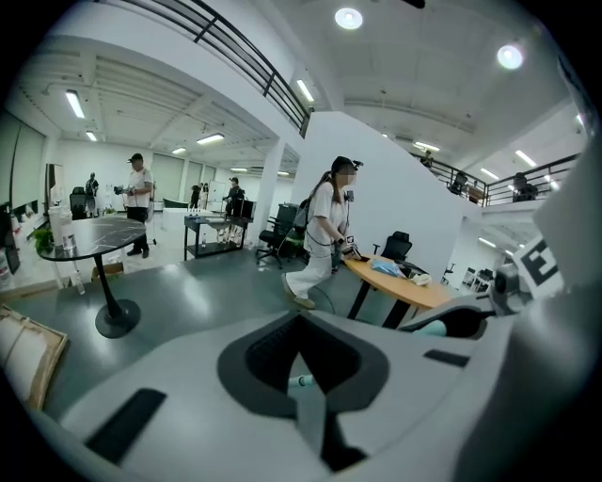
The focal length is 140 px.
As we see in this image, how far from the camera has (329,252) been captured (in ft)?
4.269

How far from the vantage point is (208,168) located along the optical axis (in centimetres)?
452.2

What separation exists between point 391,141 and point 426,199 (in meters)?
1.440

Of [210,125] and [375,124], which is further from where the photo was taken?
[375,124]

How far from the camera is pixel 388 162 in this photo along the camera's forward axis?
8.228 feet

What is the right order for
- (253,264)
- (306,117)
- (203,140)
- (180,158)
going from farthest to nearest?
1. (180,158)
2. (306,117)
3. (203,140)
4. (253,264)

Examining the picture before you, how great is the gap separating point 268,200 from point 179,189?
13.679 ft

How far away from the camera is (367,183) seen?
8.936 ft

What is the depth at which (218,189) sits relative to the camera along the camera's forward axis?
4814 millimetres

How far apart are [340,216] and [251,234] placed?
2.220m

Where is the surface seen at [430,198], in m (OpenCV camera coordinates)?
(2.690, -0.897, 2.297)

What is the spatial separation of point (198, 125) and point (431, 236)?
5.719 meters

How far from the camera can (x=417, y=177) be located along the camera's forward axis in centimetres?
234.2

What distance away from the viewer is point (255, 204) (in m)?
3.501

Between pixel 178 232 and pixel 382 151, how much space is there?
5.100 m

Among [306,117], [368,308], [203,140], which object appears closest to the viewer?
[368,308]

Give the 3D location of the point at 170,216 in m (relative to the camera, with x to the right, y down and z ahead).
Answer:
(-3.259, -0.600, 2.774)

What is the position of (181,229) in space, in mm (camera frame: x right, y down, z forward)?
(-3120, -306, 3027)

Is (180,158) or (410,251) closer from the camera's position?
(410,251)

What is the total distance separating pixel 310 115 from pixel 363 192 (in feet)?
8.230

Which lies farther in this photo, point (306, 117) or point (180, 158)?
point (180, 158)

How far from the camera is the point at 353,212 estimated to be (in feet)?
9.509

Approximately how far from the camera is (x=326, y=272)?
1358 mm
